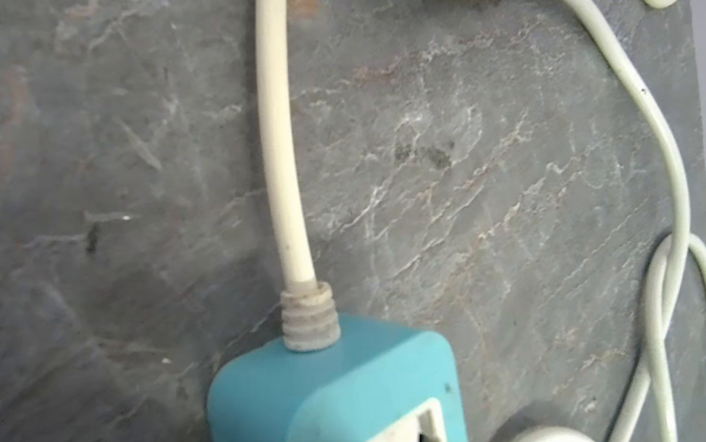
distance from the surface at <554, 268> to the surface at <290, 114> is roughly 136 mm
distance from the surface at <414, 216> to the surface at <206, 182> is roughly 70 mm
distance from the surface at <393, 350> to the surface at <93, 256> is roughly 63 mm
The camera is separated from the surface at <290, 114> by 123 mm.
The surface at <414, 216> has a depth from the camera of 154 mm.
The depth of the surface at <93, 256> is 89 mm.
The estimated depth of the surface at <206, 182> from the camera is 107 mm.
As far as I can tell, the surface at <554, 268> is 210 mm from the camera.
